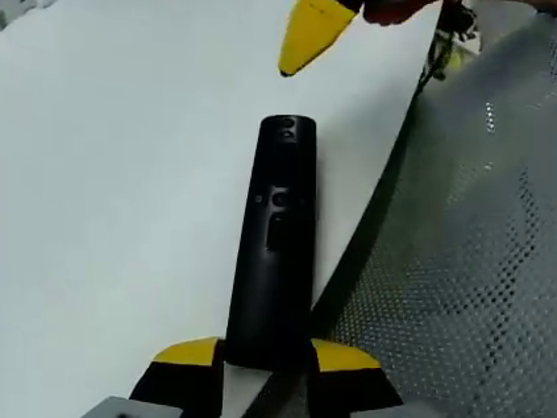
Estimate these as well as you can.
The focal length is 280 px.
From the image, the width of the long black remote control is estimated at 3.3 centimetres.
